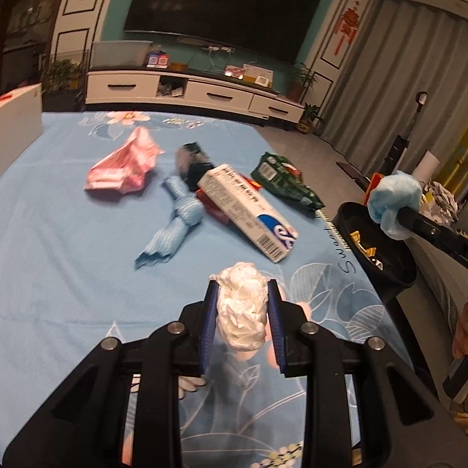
Query: Were the pink wrapper swapped with the dark green packet seen at (277, 174), would the pink wrapper move toward the right side of the frame?
Result: yes
Query: Someone sees this photo directly on a screen. Which half, left or right, should they look at to find the pink wrapper?
Result: left
